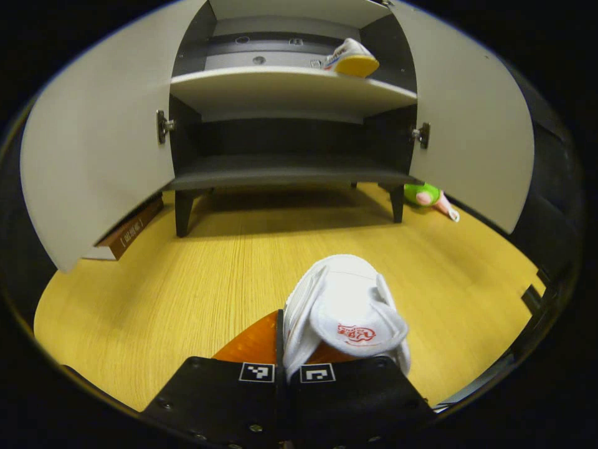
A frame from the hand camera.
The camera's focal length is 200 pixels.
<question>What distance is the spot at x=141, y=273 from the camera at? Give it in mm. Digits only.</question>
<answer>212</answer>
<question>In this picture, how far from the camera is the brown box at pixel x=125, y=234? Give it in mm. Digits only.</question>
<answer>246</answer>
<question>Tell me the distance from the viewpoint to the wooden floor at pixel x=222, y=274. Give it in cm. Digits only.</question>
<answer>23.5</answer>
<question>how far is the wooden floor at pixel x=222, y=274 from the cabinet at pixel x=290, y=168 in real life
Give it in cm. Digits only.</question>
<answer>20.0</answer>
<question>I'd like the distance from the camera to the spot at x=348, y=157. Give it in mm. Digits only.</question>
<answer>424</answer>
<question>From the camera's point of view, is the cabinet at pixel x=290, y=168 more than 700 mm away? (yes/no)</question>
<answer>No.</answer>
